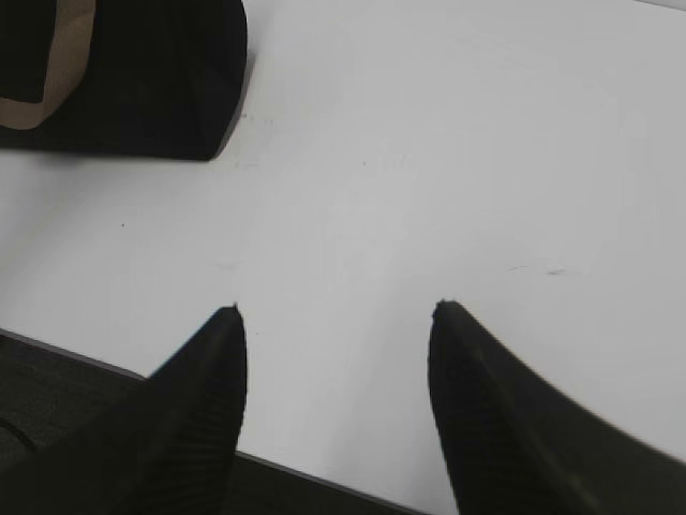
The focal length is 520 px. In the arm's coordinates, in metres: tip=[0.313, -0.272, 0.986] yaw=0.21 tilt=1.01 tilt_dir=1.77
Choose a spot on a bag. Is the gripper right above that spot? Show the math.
Bag: at (46, 34)
Spot straight below the gripper: (333, 494)
Offset right in the picture ~ -0.195 m
Offset up in the picture ~ 0.277 m
Picture right, in the arm's axes = (cos(yaw), sin(yaw)) = (cos(0.21), sin(0.21)) = (0.978, 0.208)
Picture up, in the arm's axes = (-sin(yaw), cos(yaw)) = (-0.208, 0.978)
Move = offset right * picture right + offset up * picture up = -0.195 * (0.978, 0.208) + 0.277 * (-0.208, 0.978) = (-0.248, 0.230) m
Target = tip + move = (0.313, -0.272) + (-0.248, 0.230) = (0.065, -0.042) m
Distance to move = sqrt((-0.248)**2 + 0.230**2) = 0.338 m
Lined up (within 0.02 m)? 0.338 >= 0.02, so no
